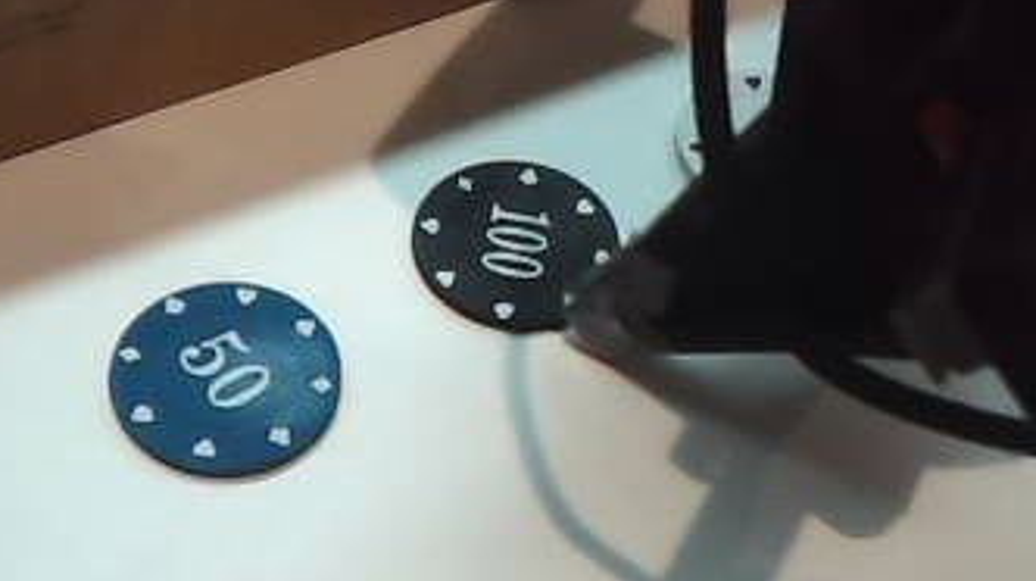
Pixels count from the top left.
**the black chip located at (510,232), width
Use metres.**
0.03 m

